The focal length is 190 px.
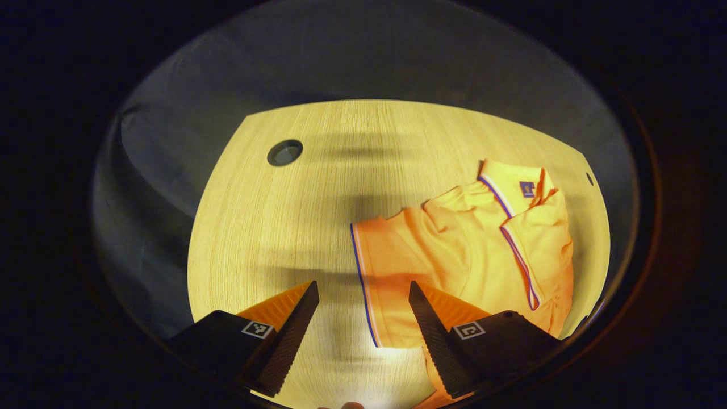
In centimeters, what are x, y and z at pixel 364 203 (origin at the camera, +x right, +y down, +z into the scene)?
(0.1, -0.8, 21.2)

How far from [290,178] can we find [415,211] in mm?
171

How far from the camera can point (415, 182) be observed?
0.721 ft

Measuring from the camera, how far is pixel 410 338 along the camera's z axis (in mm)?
140

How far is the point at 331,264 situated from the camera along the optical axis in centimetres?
18.4

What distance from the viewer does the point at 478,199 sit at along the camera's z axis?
20.2cm

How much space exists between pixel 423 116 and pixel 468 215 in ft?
0.706

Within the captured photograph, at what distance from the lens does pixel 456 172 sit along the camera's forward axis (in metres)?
0.223

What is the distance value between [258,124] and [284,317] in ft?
1.283

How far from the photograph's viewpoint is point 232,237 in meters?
0.200

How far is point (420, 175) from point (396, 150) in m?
0.056

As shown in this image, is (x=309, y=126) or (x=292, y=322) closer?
(x=292, y=322)

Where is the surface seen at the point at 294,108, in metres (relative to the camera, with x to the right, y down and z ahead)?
(-0.143, -0.236, 0.304)

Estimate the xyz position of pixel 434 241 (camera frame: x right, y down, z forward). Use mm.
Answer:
(78, 40, 186)

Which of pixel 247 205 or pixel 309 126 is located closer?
pixel 247 205

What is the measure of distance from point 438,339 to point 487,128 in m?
0.384

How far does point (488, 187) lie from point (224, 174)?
1.382 feet

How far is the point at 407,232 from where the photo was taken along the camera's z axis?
0.194m

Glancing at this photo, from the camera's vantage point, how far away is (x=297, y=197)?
0.220m

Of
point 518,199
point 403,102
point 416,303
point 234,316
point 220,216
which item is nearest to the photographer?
point 234,316

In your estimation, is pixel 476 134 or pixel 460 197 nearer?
pixel 460 197

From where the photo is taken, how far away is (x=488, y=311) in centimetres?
14.1

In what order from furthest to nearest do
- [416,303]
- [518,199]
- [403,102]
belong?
1. [403,102]
2. [518,199]
3. [416,303]
